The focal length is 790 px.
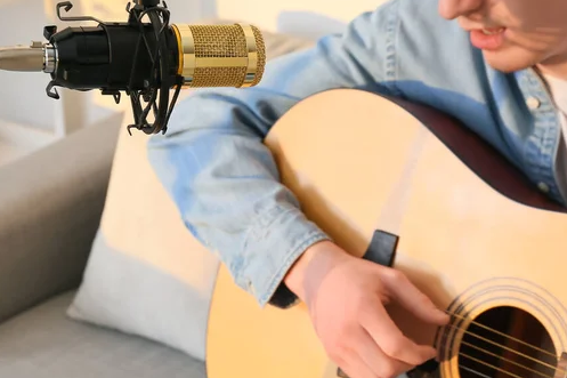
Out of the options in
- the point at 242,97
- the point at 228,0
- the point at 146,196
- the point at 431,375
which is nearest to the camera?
the point at 431,375

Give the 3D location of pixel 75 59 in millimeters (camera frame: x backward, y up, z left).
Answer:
(-419, 69, 111)

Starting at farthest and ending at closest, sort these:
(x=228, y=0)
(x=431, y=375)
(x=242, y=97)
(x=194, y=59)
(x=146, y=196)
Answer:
(x=228, y=0), (x=146, y=196), (x=242, y=97), (x=431, y=375), (x=194, y=59)

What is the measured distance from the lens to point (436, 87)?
889 millimetres

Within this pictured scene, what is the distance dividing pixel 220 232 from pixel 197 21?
1.94 feet

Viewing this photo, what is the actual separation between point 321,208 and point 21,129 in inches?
49.9

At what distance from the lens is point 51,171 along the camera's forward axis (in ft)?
4.11

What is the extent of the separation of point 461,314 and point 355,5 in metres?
0.61

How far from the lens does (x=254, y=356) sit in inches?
36.1

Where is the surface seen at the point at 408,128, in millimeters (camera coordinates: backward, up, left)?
(-826, 63, -131)

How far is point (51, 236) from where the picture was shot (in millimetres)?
1229

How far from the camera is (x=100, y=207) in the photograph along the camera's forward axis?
1.30m

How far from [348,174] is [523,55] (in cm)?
23

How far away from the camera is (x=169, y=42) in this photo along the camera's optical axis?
0.43 metres

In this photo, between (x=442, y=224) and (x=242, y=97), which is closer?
(x=442, y=224)

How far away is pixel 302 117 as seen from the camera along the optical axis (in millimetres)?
912

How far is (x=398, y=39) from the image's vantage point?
3.00 ft

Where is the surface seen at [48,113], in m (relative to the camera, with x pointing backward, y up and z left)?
(-1.89, 0.18, 0.56)

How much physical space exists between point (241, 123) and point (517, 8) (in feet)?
1.26

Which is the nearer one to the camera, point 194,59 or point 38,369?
point 194,59

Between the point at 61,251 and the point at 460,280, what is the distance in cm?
71

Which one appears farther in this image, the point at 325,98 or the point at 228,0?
the point at 228,0

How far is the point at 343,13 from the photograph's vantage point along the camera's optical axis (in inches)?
48.8
